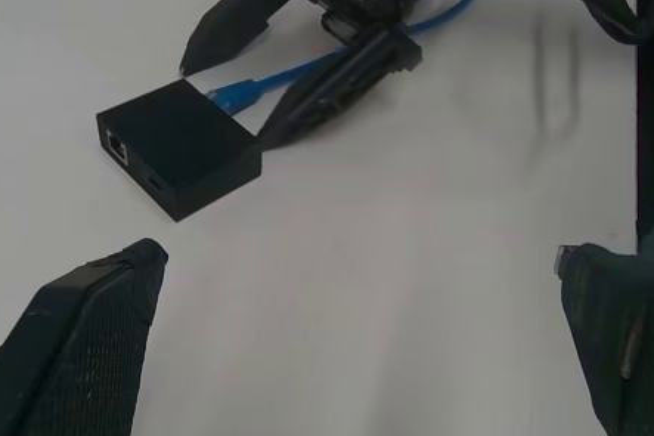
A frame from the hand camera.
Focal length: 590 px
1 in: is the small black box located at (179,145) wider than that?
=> yes
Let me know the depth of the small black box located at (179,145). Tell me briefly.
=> About 8.8 in from the camera.
